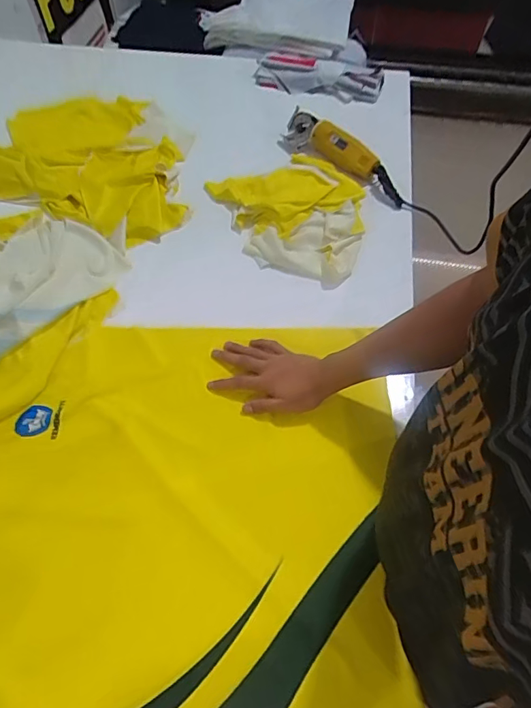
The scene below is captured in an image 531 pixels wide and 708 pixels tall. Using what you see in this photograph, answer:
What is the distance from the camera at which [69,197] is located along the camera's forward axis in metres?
0.968

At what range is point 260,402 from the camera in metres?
0.749

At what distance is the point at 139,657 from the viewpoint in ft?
1.873

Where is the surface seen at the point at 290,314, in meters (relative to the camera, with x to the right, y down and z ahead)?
(0.046, -0.072, 0.885)

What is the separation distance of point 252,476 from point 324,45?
49.25 inches

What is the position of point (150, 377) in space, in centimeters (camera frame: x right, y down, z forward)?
(-18.7, 3.8, 78.2)

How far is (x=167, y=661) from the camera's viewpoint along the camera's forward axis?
572 mm

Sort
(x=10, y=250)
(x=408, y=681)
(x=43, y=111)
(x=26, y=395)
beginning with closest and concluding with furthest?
(x=408, y=681)
(x=26, y=395)
(x=10, y=250)
(x=43, y=111)

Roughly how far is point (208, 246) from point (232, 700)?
750 millimetres

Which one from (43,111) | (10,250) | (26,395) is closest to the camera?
(26,395)

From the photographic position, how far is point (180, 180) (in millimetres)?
1113

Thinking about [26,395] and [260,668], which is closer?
[260,668]

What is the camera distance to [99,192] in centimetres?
99.6

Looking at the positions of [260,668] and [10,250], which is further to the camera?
[10,250]

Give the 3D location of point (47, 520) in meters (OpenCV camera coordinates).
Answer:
(-0.297, 0.227, 0.655)

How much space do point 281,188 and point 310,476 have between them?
58.3cm

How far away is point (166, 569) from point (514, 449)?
0.490 m

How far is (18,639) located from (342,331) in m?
0.640

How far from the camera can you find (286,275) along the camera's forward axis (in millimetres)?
909

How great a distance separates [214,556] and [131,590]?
0.110 metres

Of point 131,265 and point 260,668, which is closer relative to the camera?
point 260,668

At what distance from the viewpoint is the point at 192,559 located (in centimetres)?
62.9

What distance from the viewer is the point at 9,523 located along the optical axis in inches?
25.58
